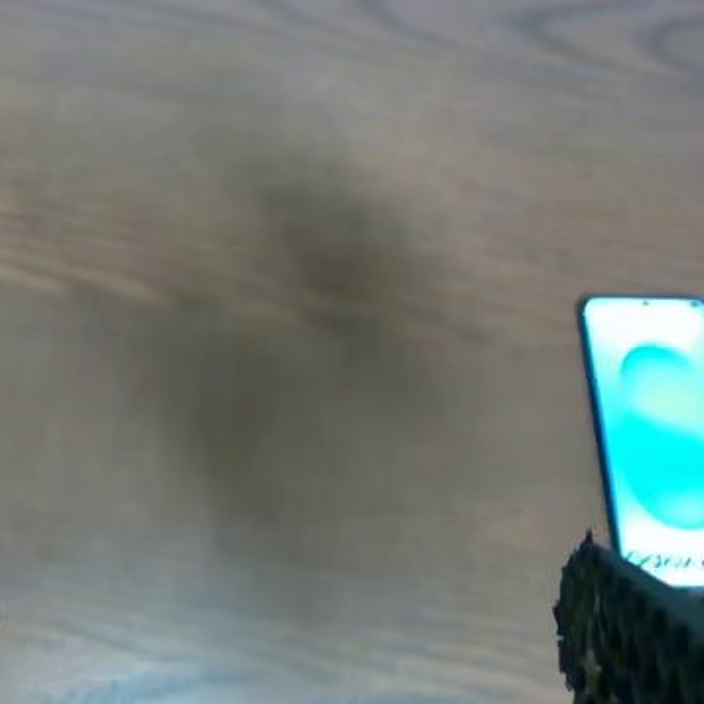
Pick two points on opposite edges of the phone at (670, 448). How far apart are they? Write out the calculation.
Actual size: about 15.7 cm
Edge pixels: (640, 296), (698, 586)
Size in pixels = sqrt((698 - 640)^2 + (586 - 296)^2) = 296 px
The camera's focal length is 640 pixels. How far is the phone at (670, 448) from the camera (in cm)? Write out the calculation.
Distance from the camera = focal length * actual size / size in pixels = 640 * 15.7 / 296 = 33.9 cm
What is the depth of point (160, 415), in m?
0.338
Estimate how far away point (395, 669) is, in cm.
30.0
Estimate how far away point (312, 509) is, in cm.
32.4
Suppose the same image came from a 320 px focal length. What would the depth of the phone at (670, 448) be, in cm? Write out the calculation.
Distance from the camera = focal length * actual size / size in pixels = 320 * 15.7 / 296 = 17.0 cm
